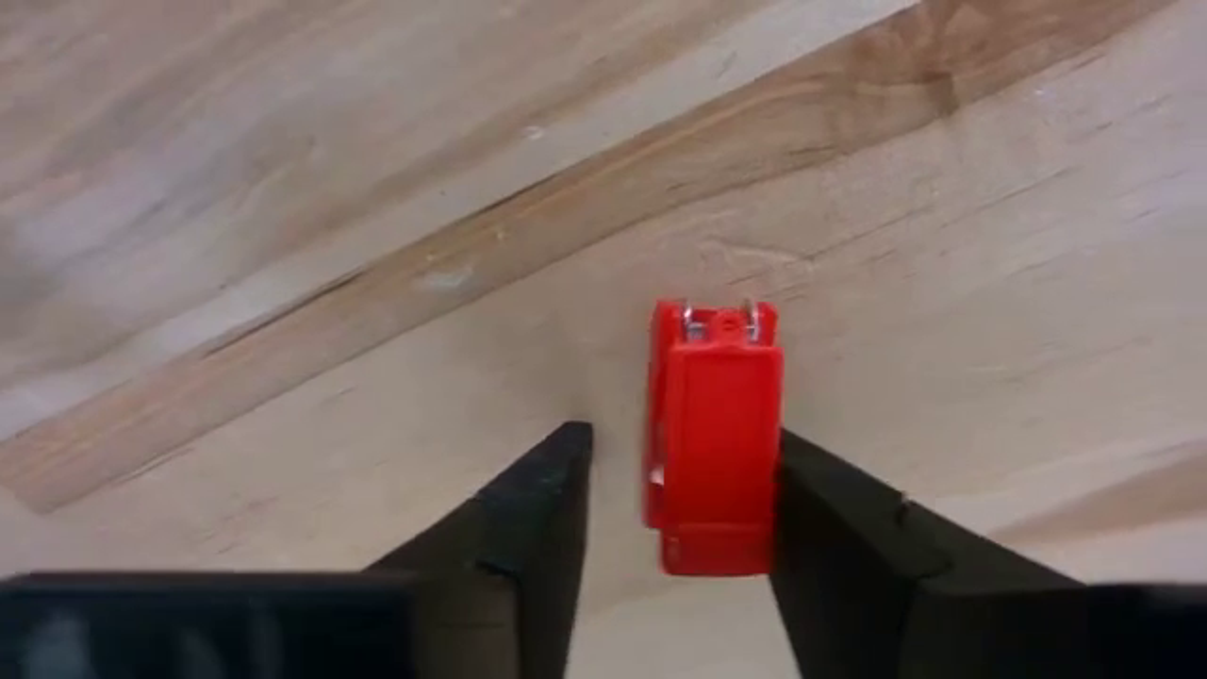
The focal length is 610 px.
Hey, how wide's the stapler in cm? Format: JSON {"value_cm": 1.8}
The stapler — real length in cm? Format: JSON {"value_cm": 3.8}
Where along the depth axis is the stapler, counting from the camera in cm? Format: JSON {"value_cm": 8.1}
